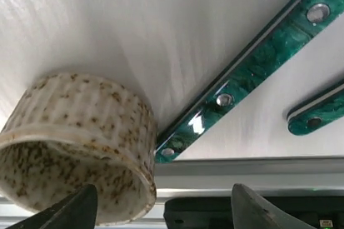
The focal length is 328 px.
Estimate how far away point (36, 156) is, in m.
0.158
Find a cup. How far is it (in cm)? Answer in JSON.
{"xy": [79, 140], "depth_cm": 11.1}
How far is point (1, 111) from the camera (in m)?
0.162
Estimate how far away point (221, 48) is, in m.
0.123
